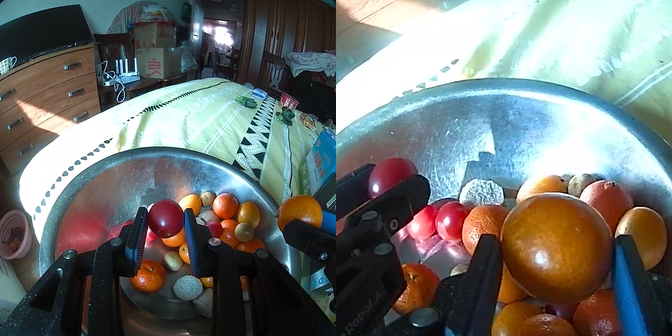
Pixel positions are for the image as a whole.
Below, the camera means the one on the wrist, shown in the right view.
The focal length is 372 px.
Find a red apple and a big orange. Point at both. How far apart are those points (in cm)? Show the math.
Red apple: pixel (391, 175), depth ≈ 17.9 cm
Big orange: pixel (556, 249), depth ≈ 10.7 cm
Gap in the image plane ≈ 8.5 cm
Depth gap = 17.9 - 10.7 = 7.2 cm
Distance = √(gap in the image plane² + depth gap²) = √(8.5² + 7.2²) = 11.1 cm
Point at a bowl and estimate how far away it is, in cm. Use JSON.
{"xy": [647, 136], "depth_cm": 24.9}
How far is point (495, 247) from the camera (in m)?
0.109
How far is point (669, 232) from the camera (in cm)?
22.0
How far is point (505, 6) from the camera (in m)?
0.508
